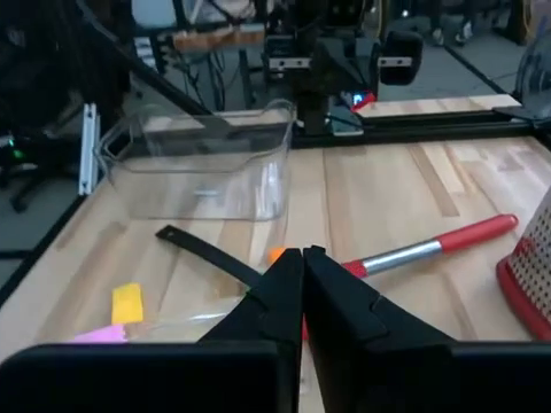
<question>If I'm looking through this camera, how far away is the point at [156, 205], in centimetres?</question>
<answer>Around 51.9 centimetres.</answer>
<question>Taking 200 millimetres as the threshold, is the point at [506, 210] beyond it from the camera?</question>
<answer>Yes.</answer>
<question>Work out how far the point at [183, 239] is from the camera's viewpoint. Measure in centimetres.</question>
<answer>Around 46.8 centimetres.</answer>
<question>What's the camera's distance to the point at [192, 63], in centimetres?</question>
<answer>Around 174.1 centimetres.</answer>
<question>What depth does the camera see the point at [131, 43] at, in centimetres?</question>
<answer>Around 168.9 centimetres.</answer>
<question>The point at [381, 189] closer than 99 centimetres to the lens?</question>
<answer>Yes.</answer>
